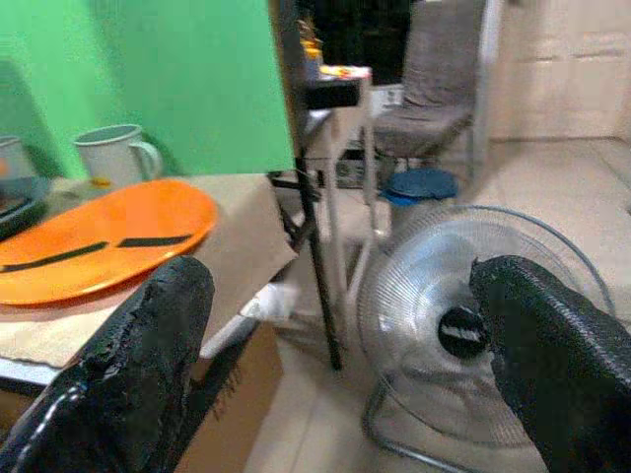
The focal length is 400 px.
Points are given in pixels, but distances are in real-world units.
- Euclidean point (472,397)–point (210,63): 67.1 cm
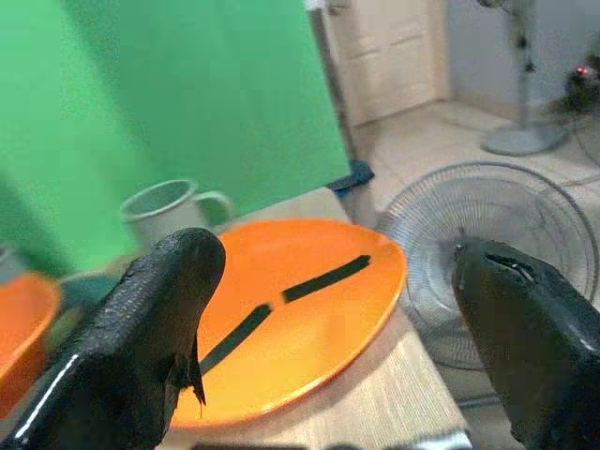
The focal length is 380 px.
- Euclidean point (301,260)–point (559,307): 29.0 cm
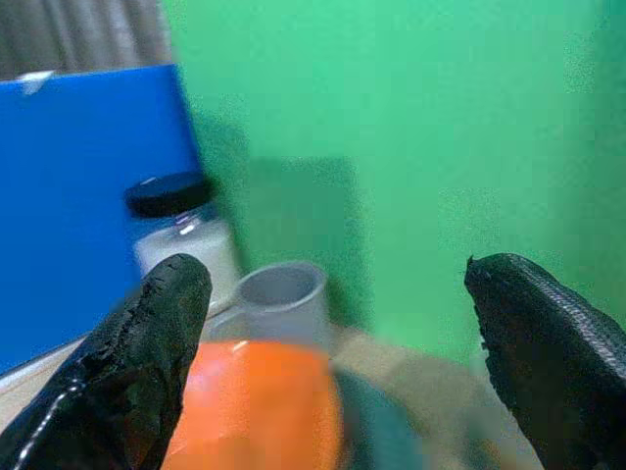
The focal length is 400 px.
- Euclidean point (194,344)–point (572,239): 23.4 cm
